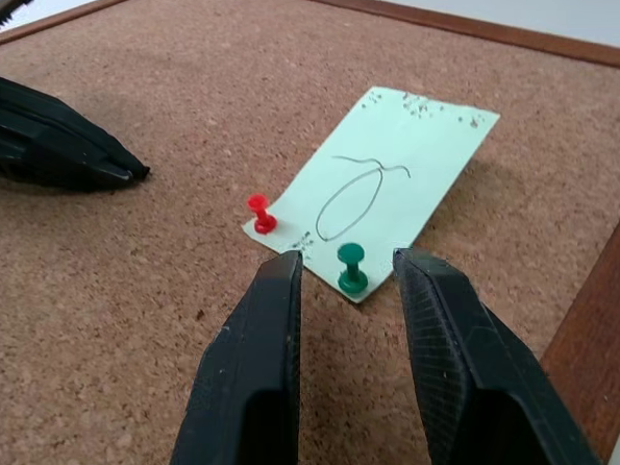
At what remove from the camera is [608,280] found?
0.110 metres

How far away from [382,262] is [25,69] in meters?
0.253

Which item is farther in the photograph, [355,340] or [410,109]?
[410,109]

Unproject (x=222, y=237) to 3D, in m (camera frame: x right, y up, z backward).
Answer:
(-0.029, -0.002, -0.134)

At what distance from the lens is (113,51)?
24.9 cm

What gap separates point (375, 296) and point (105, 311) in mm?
77

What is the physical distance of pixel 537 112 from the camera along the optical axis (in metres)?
0.167

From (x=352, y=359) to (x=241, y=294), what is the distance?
0.037 meters

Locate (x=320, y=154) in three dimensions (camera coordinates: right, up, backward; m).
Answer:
(0.004, 0.028, -0.146)

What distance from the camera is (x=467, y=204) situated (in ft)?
0.442

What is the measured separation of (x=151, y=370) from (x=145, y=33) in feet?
0.787

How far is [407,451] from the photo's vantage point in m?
0.087

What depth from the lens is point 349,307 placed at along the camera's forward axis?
0.112 meters

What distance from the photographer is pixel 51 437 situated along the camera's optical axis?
9.5 cm

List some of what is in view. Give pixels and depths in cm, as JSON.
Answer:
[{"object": "green pushpin", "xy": [350, 267], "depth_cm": 10.8}, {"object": "red pushpin", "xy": [259, 212], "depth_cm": 12.9}, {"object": "green note", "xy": [380, 191], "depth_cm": 12.9}]

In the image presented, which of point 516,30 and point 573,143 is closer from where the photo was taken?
point 573,143

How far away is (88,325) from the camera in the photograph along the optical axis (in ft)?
0.378

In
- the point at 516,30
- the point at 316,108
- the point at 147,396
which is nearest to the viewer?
the point at 147,396
